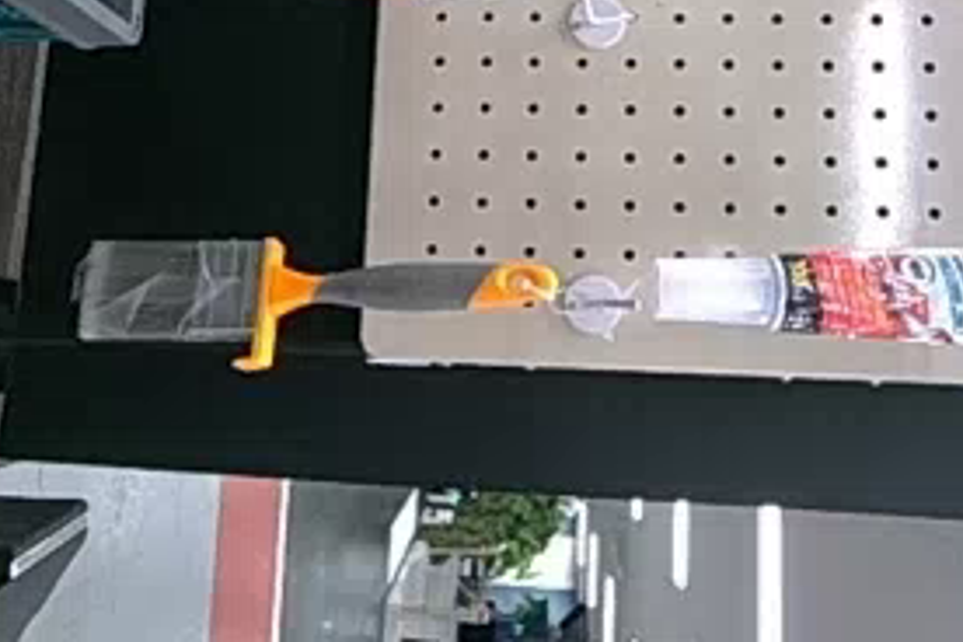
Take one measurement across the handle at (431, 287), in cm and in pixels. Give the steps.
Physical size ~ 11.4 cm
Opposite edges: (319, 287), (556, 287)
Size in pixels = 556 - 319 = 237 px
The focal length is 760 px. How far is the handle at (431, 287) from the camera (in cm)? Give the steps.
Depth = focal length * physical size / size in pixels = 760 * 11.4 / 237 = 36.6 cm
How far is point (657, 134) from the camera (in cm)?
45.0
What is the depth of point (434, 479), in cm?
46.7
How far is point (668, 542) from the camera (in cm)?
226.9
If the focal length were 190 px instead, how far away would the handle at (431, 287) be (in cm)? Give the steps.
Depth = focal length * physical size / size in pixels = 190 * 11.4 / 237 = 9.1 cm
